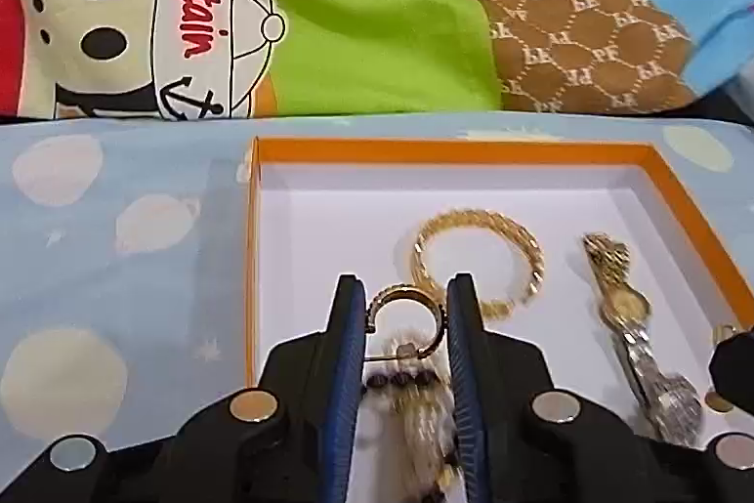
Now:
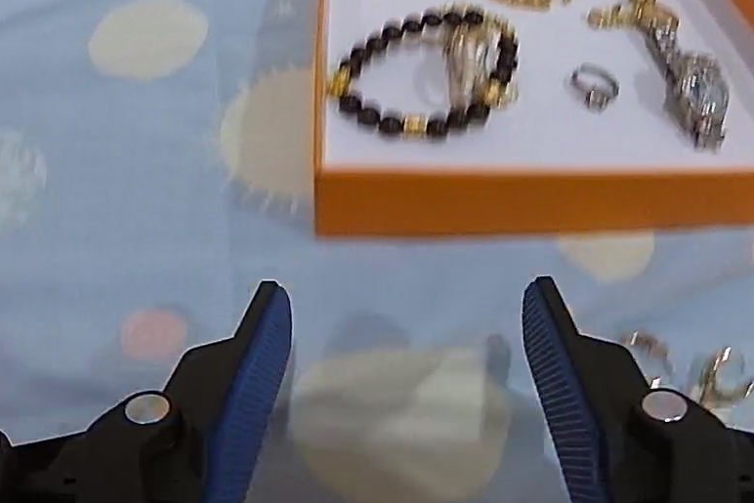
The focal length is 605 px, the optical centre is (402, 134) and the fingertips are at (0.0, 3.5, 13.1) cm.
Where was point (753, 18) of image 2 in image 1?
[726, 286]
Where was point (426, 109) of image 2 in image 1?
out of view
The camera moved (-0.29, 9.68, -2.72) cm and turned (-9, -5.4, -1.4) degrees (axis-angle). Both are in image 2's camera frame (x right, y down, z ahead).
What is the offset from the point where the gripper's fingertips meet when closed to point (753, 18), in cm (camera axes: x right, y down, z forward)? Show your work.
Match in image 1: (726, 286)
Lens distortion: too large to triangulate
Estimated depth ≈ 25.5 cm
Right of the camera ≈ 17.1 cm
Down from the camera ≈ -5.7 cm
Offset = (right, down, depth) − fingertips = (17.1, -5.7, 25.5) − (0.0, 3.5, 13.1) = (17.1, -9.2, 12.4) cm
If I closed now, would that point be between the fingertips? no
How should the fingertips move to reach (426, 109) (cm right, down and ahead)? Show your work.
Match in image 1: out of view, so can't triangulate
Estimated depth ≈ 21.4 cm
Right of the camera = (x − centre x) × depth / focal length = (426 − 402) × 21.4 / 605 = 0.8 cm
Down from the camera = (y − centre y) × depth / focal length = (109 − 134) × 21.4 / 605 = -0.9 cm
Offset = (right, down, depth) − fingertips = (0.8, -0.9, 21.4) − (0.0, 3.5, 13.1) = (0.8, -4.4, 8.3) cm
If I closed now, would that point be between the fingertips? no
